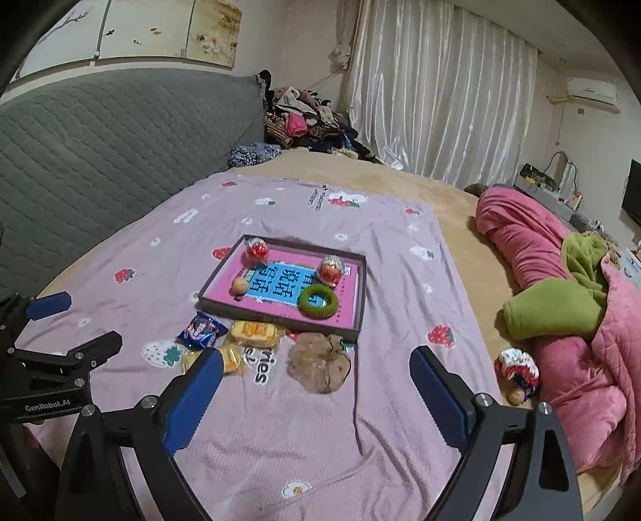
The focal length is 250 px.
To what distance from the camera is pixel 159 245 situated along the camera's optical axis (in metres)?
0.554

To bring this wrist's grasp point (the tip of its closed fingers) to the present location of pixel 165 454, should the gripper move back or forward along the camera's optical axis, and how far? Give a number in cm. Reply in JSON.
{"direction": "back", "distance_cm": 8.4}

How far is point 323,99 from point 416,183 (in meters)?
1.690

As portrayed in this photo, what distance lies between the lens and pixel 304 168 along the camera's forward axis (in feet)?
3.988

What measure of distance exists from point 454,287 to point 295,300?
39.4 cm

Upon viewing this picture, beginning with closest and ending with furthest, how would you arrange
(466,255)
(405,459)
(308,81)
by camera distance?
(405,459) < (466,255) < (308,81)

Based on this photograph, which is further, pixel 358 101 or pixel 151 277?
pixel 358 101

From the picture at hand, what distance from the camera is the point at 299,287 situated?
20.00 inches

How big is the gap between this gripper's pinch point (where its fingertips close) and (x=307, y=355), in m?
0.222

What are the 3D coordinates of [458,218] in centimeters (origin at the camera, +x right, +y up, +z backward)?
(63.0, 27.9, -95.5)

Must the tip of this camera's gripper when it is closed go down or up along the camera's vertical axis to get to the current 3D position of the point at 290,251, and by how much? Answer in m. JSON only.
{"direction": "up", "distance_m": 0.106}

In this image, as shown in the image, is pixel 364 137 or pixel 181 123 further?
pixel 364 137

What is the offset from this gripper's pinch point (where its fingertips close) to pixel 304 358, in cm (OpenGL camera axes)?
(-2.1, -7.4, -20.9)

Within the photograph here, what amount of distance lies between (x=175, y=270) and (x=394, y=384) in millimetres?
505

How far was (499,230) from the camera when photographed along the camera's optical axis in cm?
72.4

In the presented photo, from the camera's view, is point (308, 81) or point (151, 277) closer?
point (151, 277)

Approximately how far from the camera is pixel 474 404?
0.066m

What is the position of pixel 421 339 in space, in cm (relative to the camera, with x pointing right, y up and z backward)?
(19.0, -11.0, -41.8)

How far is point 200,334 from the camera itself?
36.2 centimetres

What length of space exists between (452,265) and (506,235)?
31.8cm

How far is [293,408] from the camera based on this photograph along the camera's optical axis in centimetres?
30.3

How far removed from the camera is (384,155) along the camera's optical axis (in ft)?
7.161

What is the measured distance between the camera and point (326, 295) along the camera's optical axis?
0.485m

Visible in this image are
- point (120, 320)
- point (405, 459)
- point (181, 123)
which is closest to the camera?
point (405, 459)

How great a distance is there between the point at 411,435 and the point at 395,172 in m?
1.501

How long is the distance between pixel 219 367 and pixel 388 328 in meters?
0.380

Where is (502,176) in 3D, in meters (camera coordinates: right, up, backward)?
(2.249, 1.262, -2.183)
